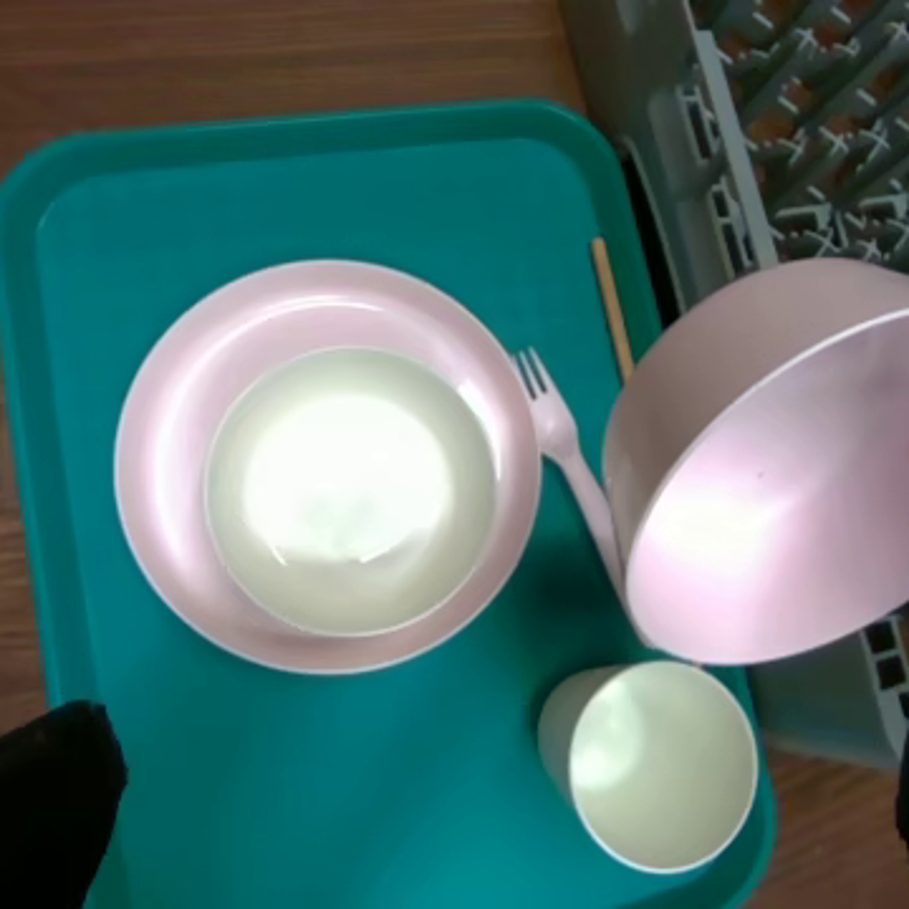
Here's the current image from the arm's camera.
(1) Lateral shift needed to align the end effector with the white cup at (647, 743) in cm? A rough figure will do. Answer in a sentence.
Solution: The off-center distance of the white cup at (647, 743) from the gripper centerline is 6 cm to the right.
(2) how far is the white cup at (647, 743) in front of gripper along the direction its pointing
In cm, please. A rough figure will do. Answer in a sentence.
Solution: To be level with the white cup at (647, 743), the gripper must still advance 20 cm.
